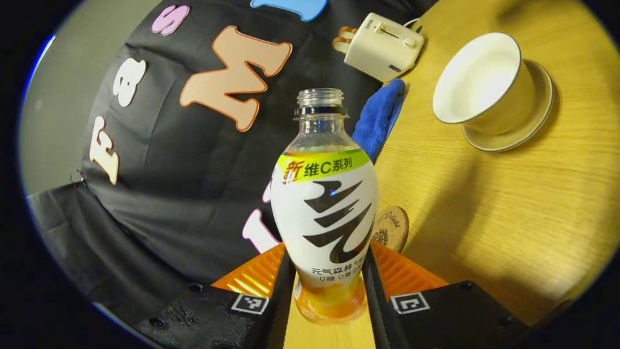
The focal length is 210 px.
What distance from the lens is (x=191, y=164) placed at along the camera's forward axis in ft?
2.457

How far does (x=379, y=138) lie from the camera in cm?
35.5

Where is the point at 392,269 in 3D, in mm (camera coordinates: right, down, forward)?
(44, 61, 100)

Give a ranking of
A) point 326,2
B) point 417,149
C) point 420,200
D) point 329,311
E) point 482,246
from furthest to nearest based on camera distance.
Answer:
point 326,2 > point 417,149 > point 420,200 > point 329,311 > point 482,246

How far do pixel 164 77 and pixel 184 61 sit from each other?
14.3 centimetres

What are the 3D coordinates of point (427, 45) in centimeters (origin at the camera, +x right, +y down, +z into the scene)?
(26.1, -32.5, 33.0)

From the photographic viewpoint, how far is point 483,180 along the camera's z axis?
0.099m

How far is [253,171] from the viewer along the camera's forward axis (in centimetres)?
76.6

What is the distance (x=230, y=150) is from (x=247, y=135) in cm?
9.2

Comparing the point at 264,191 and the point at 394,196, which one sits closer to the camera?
the point at 394,196

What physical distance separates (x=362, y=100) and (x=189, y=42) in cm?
78.4

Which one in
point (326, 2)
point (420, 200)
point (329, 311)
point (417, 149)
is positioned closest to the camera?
point (329, 311)

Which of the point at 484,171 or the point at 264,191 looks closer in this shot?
the point at 484,171

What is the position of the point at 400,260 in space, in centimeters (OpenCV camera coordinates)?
(5.1, 5.9, 10.6)

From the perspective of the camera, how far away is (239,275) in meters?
0.100

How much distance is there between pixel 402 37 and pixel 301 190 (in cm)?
46.1

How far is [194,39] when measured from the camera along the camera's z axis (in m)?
0.608

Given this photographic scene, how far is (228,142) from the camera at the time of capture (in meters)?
0.749

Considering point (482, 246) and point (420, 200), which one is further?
point (420, 200)

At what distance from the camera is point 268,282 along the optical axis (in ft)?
0.311

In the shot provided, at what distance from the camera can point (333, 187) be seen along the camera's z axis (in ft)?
0.297

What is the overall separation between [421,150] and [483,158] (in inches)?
3.77

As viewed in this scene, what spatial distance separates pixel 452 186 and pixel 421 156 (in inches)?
2.95
